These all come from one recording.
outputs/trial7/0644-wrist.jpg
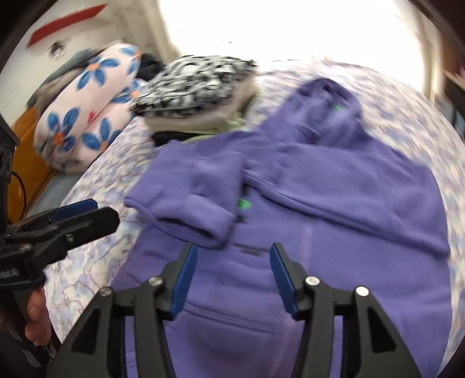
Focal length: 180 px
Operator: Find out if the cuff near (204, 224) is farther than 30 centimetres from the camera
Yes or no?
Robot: no
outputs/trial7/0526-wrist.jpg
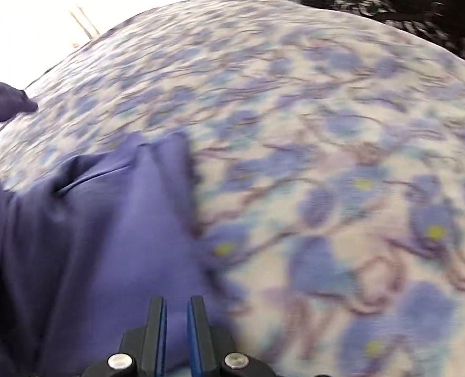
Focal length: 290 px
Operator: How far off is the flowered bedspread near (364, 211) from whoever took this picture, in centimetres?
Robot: 20.6
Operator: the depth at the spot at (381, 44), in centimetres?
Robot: 36.4
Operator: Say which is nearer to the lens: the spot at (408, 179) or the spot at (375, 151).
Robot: spot at (408, 179)
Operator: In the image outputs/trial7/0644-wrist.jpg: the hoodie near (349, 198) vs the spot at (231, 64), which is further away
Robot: spot at (231, 64)
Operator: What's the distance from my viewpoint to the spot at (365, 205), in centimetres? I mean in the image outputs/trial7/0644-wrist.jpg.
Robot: 19.3
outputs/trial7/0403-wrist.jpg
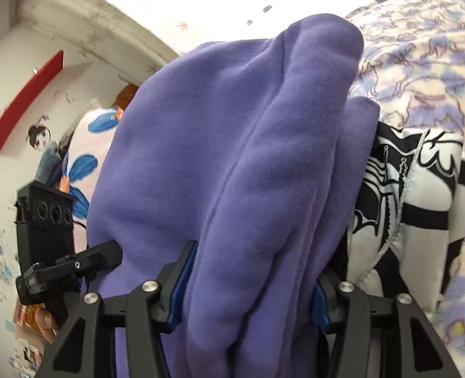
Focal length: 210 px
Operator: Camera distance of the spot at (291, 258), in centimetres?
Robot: 7.5
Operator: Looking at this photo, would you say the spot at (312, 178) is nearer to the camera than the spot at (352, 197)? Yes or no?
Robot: yes
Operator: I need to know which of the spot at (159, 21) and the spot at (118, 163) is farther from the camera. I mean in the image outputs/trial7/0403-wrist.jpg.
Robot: spot at (159, 21)
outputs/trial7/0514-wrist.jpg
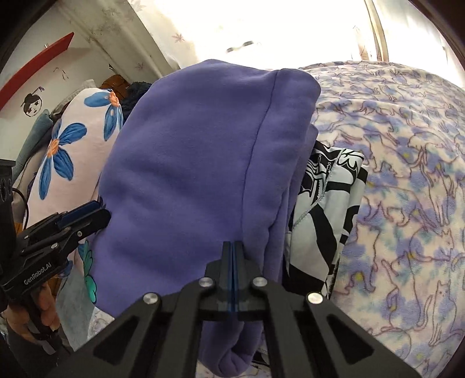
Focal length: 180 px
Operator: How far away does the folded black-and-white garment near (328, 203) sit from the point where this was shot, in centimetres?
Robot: 13.4
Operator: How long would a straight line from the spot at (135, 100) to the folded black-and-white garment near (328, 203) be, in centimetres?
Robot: 87.3
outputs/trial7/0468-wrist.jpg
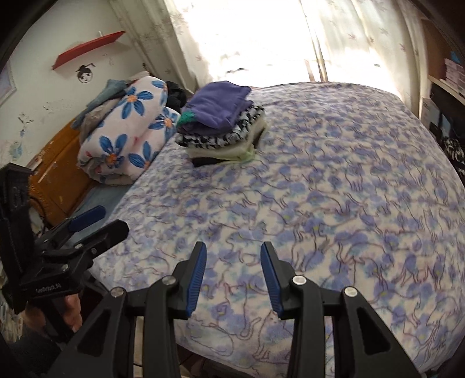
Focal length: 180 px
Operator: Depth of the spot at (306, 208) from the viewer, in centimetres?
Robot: 43.0
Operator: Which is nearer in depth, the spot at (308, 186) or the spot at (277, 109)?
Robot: spot at (308, 186)
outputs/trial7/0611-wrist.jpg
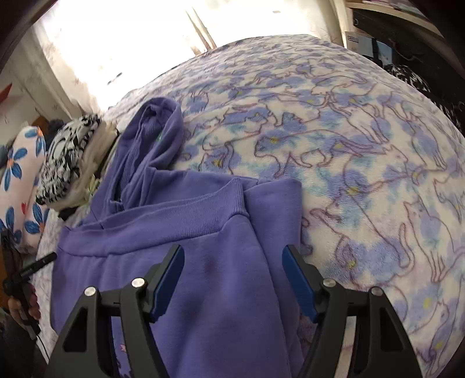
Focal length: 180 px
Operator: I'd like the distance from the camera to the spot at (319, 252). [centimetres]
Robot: 15.4
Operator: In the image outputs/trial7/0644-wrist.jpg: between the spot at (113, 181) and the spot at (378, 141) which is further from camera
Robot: spot at (113, 181)
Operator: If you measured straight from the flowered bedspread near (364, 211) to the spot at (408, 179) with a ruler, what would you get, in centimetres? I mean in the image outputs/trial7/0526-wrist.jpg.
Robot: 5.4
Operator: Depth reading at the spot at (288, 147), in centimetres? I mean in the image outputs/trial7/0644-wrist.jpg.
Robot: 29.3
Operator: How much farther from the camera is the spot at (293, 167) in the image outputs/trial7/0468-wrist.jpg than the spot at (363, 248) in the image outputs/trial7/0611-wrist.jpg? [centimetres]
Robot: 40.4
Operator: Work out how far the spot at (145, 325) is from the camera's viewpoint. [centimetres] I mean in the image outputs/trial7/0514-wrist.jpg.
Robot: 4.8
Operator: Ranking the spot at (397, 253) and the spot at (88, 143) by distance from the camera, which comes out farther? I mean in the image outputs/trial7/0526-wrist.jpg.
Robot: spot at (88, 143)
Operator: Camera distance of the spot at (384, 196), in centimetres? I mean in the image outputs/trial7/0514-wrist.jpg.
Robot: 20.9
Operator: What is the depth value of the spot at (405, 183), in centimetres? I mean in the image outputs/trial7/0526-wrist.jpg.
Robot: 20.9
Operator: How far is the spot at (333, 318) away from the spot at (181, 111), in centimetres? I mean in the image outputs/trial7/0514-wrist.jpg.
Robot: 19.3
